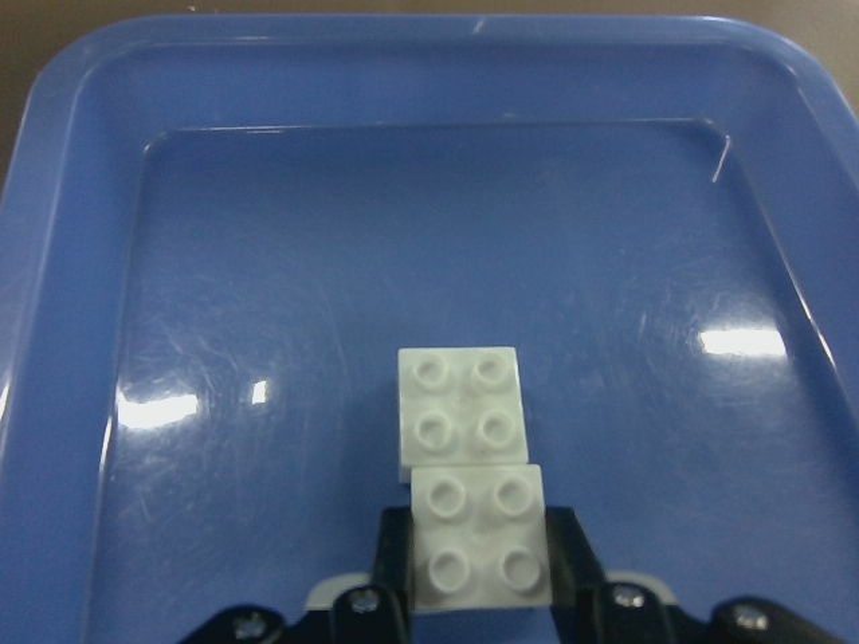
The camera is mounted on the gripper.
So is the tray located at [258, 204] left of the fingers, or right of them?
left

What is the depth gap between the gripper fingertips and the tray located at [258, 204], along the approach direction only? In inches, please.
2.3 in

